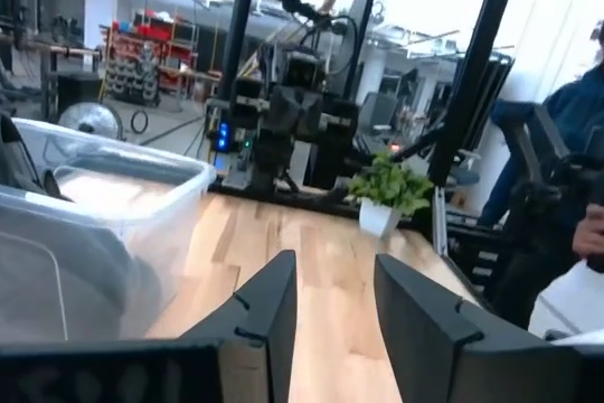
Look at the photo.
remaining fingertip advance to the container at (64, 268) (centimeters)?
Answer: 13.8 centimeters.
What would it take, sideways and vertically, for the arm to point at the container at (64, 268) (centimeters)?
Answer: Left by 19.2 centimeters and down by 8.0 centimeters.
